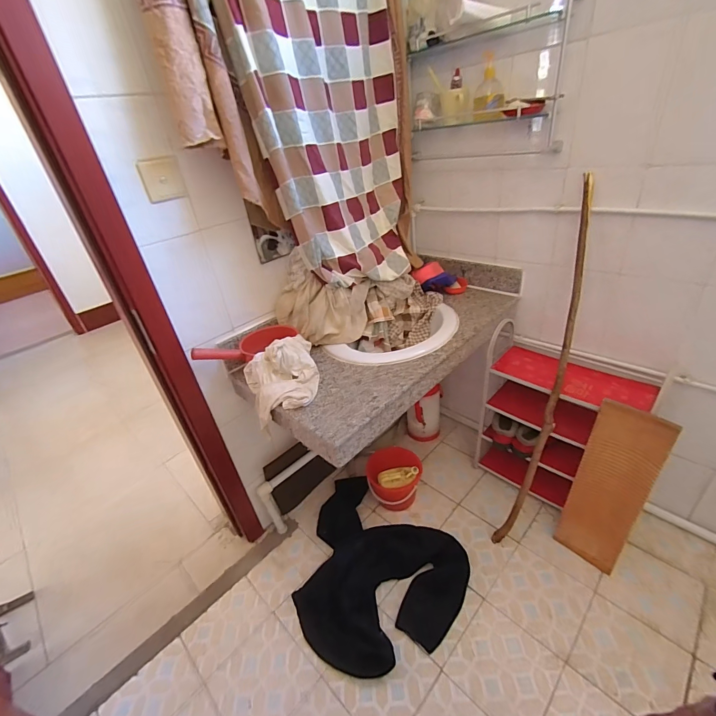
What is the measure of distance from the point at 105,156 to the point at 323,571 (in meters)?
1.30

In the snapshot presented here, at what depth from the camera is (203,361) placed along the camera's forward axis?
107.3 centimetres

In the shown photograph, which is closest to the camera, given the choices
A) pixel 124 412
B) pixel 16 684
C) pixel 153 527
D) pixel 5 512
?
pixel 16 684

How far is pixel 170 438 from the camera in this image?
196.0cm

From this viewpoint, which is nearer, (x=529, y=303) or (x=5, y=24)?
(x=5, y=24)

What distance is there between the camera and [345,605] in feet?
3.60

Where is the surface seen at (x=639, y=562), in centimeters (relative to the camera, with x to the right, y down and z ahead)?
(92.0, 67.0, 120.0)

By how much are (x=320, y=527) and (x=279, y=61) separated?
145.8 centimetres

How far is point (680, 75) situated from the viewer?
2.626ft

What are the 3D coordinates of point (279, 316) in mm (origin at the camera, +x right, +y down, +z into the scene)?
(-251, -131, 1169)

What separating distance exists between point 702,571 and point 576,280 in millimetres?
1039

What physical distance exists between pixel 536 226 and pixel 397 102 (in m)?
0.59

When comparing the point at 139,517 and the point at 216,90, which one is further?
the point at 139,517

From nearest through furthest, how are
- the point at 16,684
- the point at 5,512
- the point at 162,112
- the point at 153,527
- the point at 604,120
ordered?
the point at 162,112
the point at 604,120
the point at 16,684
the point at 153,527
the point at 5,512

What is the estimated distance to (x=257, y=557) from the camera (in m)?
1.40

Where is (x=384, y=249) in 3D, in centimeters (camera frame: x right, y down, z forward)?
(9.2, -37.1, 125.2)

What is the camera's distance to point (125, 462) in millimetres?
1889

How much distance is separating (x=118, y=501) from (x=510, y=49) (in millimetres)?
2255

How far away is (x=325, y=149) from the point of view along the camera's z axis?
100.3cm

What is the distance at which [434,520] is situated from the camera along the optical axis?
4.648 feet

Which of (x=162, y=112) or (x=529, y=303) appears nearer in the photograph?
(x=162, y=112)

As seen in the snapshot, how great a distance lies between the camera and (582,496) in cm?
119.7

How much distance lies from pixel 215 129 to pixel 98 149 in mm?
243
